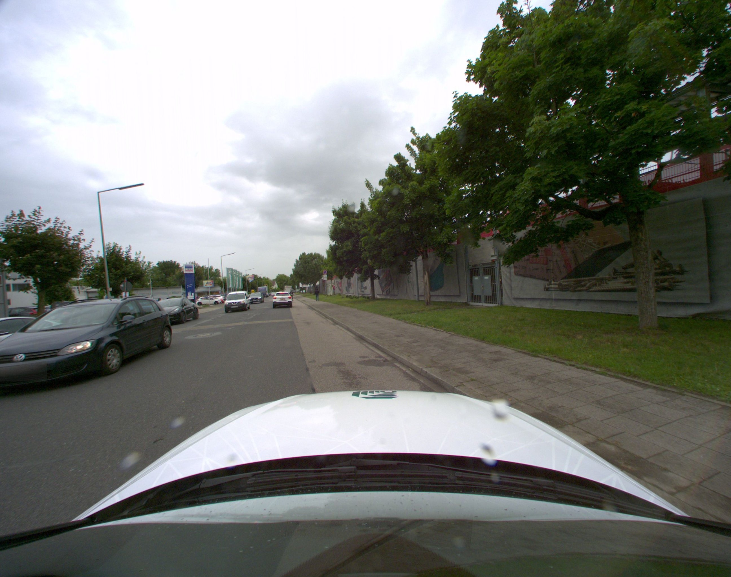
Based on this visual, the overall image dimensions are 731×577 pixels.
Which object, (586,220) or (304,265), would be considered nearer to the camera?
(586,220)

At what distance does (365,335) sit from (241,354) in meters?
3.59

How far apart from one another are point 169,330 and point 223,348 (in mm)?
2109

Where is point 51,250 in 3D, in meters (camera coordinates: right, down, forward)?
(-17.07, -1.90, 14.62)

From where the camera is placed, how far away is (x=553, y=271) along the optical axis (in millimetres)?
10351

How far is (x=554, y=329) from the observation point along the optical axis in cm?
677

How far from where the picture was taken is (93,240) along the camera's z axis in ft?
53.0

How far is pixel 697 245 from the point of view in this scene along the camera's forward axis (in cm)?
671

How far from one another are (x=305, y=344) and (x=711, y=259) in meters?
10.3

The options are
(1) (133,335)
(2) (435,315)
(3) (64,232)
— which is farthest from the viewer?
(3) (64,232)

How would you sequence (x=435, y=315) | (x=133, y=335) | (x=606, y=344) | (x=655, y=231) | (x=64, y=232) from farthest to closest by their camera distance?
(x=64, y=232) → (x=435, y=315) → (x=655, y=231) → (x=133, y=335) → (x=606, y=344)

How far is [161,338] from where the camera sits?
306 inches

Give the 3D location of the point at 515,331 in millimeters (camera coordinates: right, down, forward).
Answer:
(3641, 1107, 6874)

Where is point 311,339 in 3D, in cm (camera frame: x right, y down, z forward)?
(-185, 162, 857)

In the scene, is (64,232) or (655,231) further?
(64,232)

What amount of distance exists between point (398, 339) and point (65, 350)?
7.01m

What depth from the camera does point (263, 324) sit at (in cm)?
1315

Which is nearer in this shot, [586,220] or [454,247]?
[586,220]

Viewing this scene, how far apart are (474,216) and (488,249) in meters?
6.44

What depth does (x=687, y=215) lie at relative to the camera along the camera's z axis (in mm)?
6834

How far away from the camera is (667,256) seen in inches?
286

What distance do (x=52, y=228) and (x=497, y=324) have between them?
74.8 feet

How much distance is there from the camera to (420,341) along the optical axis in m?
7.22
